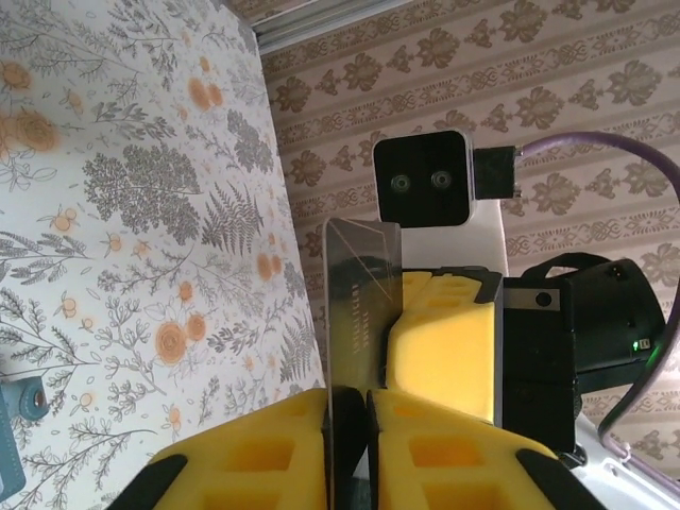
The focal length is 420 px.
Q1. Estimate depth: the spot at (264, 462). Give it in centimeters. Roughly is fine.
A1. 7

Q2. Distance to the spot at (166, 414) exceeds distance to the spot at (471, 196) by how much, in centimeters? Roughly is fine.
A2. 19

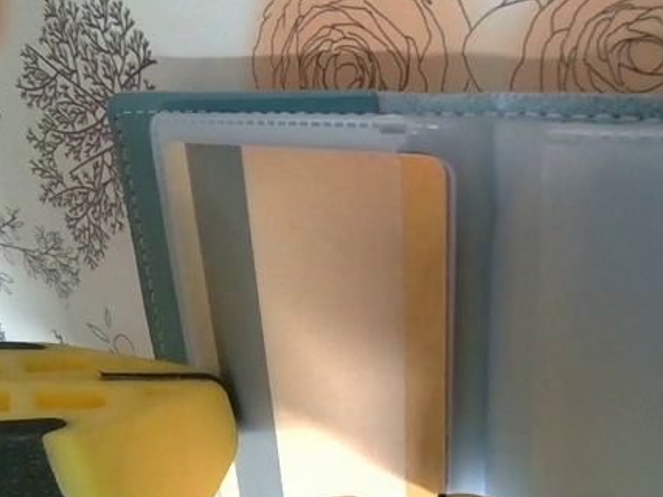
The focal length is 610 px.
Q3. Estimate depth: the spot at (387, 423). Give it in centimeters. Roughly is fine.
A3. 10

